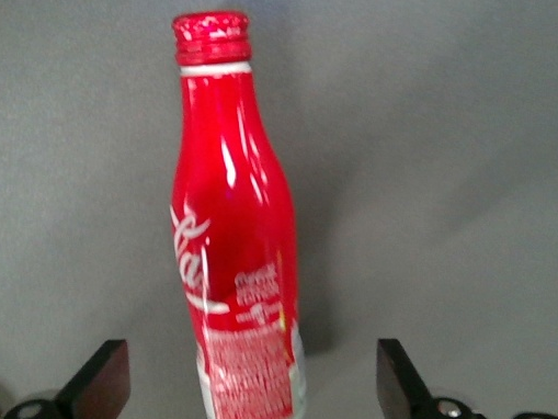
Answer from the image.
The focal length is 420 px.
the spot at (161, 276) depth estimate = 21.3 cm
camera range to the spot at (547, 157) = 20.2 cm
distance from camera to the spot at (160, 200) = 19.9 cm
depth to the spot at (150, 54) = 17.7 cm
additional distance the spot at (10, 329) beyond the spot at (367, 115) = 2.9 cm
